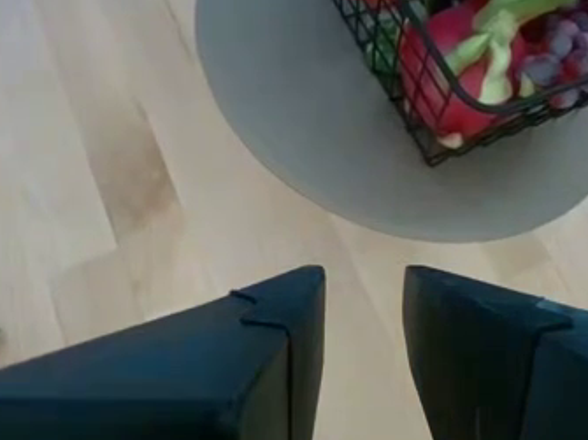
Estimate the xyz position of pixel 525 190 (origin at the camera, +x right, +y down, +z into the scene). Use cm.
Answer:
(17.9, -2.3, 43.1)

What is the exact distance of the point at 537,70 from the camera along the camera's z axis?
13.02 inches

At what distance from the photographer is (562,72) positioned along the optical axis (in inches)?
13.15

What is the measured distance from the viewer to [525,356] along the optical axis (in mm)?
64

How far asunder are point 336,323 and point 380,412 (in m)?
0.062

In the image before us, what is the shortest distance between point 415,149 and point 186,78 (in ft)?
0.606

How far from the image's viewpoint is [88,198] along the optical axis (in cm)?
39.1

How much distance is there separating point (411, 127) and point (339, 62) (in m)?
0.082

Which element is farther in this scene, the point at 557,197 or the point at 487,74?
the point at 557,197

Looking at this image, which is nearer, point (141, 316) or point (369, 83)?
point (141, 316)

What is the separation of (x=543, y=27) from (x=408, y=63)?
88 millimetres

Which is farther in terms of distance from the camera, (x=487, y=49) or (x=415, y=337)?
(x=487, y=49)

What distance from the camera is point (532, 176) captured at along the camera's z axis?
43.7cm

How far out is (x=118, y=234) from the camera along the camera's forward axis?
15.15 inches

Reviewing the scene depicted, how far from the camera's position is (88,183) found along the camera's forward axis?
1.299 ft

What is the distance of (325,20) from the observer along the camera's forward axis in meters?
0.475

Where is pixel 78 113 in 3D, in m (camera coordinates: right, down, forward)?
(-0.157, -0.078, 0.415)
